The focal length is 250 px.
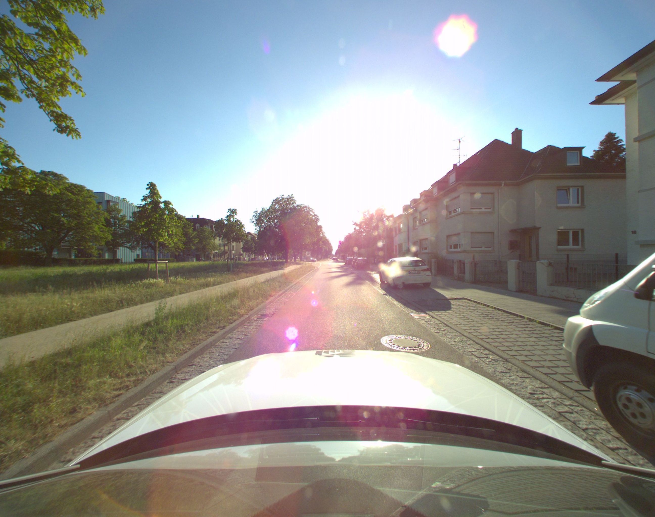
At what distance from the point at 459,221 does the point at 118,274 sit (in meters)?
22.2

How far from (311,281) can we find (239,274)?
559cm

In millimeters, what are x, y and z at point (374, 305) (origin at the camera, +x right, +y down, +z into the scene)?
(1323, 1491, 7614)

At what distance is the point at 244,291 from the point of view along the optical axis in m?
9.39

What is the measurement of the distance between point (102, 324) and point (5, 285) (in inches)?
371

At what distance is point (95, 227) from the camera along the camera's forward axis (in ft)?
91.5

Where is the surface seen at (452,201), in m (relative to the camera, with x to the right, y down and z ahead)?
(10.41, -4.74, 21.24)

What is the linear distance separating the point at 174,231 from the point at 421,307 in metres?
11.4

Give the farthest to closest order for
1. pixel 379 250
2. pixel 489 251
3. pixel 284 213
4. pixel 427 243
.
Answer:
1. pixel 379 250
2. pixel 284 213
3. pixel 427 243
4. pixel 489 251

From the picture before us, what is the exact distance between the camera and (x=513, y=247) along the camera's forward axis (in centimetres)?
1945

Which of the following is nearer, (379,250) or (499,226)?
(499,226)

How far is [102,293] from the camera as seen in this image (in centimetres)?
734

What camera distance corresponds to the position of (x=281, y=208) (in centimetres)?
3964

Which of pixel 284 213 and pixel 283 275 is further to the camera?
pixel 284 213

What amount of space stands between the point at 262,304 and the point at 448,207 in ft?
65.1

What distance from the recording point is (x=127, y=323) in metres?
3.93

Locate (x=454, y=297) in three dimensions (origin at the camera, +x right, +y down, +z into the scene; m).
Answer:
(4.31, 1.40, 8.65)

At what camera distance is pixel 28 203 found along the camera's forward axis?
83.4 ft

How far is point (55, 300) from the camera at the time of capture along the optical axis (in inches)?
239

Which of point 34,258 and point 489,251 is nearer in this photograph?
point 489,251

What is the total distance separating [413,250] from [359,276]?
12.5 m

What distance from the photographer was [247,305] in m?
6.93

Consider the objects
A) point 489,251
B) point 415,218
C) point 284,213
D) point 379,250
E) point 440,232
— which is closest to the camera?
point 489,251
